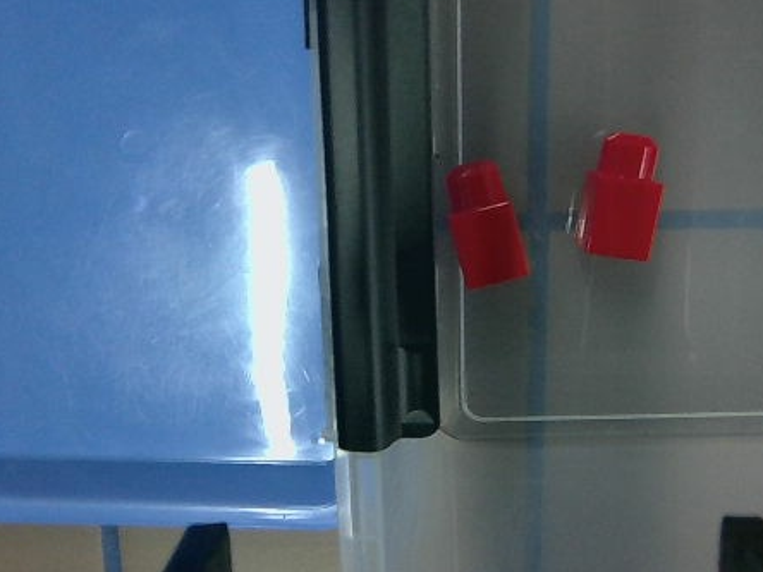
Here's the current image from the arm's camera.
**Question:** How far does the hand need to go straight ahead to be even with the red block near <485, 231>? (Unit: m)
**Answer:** about 0.223 meters

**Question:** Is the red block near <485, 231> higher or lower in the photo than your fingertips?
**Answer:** higher

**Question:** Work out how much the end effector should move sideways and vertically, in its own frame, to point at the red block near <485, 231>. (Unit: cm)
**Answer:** right 2.2 centimeters, up 4.2 centimeters

